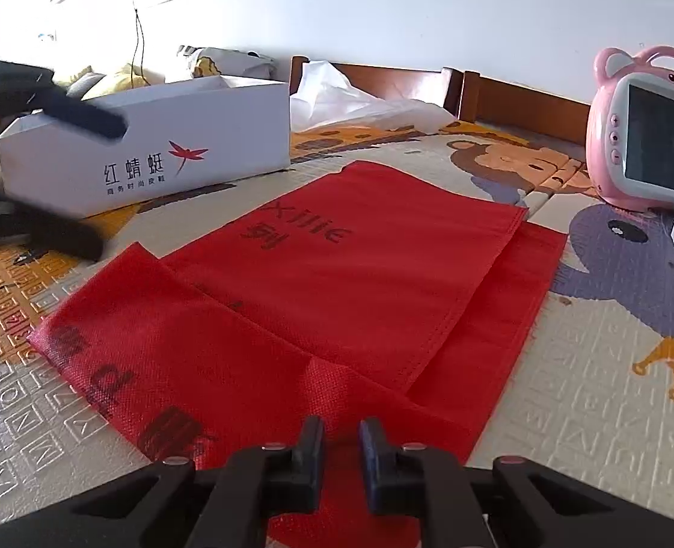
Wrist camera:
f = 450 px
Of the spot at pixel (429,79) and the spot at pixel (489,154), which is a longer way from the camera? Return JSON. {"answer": "spot at pixel (429,79)"}
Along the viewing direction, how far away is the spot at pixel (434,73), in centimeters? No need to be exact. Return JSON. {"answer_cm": 77}
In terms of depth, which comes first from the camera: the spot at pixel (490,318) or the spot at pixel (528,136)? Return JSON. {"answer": "spot at pixel (490,318)"}
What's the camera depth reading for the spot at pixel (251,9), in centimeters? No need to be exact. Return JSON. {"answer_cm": 103}
